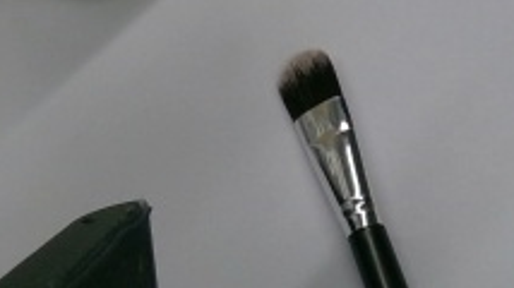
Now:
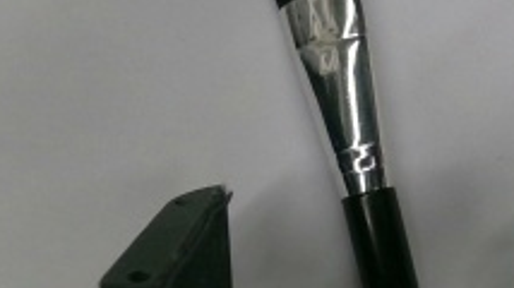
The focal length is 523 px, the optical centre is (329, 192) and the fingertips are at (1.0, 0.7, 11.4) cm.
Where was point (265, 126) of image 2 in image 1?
[288, 196]
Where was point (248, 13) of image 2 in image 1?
[271, 128]
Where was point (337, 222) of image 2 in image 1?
[344, 255]
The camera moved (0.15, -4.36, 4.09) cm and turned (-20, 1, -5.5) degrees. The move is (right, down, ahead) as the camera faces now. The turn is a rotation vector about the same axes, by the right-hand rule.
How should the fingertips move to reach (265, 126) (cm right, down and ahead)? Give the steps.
In image 1: (288, 196)
Lens distortion: small
Without the rotation = (288, 196) rotated by (20, -1, 5.5) degrees = (285, 1)
Shift in y = 1 - 126 = -125 px
Pixels from centre = 1 - 192 = -191 px
Depth = (focal length * move down - pixels from centre * move ahead) / shift = (523 * (-4.36) - (-191) * 4.09) / (-125) = (-2280.28 - (-781.19)) / (-125) = -1499.09 / (-125) = 12.0 cm
Right of the camera = (x - centre x) * depth / focal length = (265 - 329) * 12.0 / 523 = -1.5 cm
Down from the camera = (y - centre y) * depth / focal length = (126 - 192) * 12.0 / 523 = -1.5 cm
From the fingertips = (right, down, depth) - fingertips = (-1.5, -1.5, 12.0) - (1.0, 0.7, 11.4) = (-2.5, -2.2, 0.6) cm
Between the fingers? no
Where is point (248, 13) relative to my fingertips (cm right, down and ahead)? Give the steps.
In image 1: (271, 128)
Lens distortion: small
Without the rotation = (271, 128) rotated by (20, -1, 5.5) degrees = (271, -81)
Shift in y = -81 - 13 = -94 px
Pixels from centre = -81 - 192 = -273 px
Depth = (focal length * move down - pixels from centre * move ahead) / shift = (523 * (-4.36) - (-273) * 4.09) / (-94) = (-2280.28 - (-1116.57)) / (-94) = -1163.71 / (-94) = 12.4 cm
Right of the camera = (x - centre x) * depth / focal length = (248 - 329) * 12.4 / 523 = -1.9 cm
Down from the camera = (y - centre y) * depth / focal length = (13 - 192) * 12.4 / 523 = -4.2 cm
From the fingertips = (right, down, depth) - fingertips = (-1.9, -4.2, 12.4) - (1.0, 0.7, 11.4) = (-2.9, -4.9, 1.0) cm
Between the fingers? no
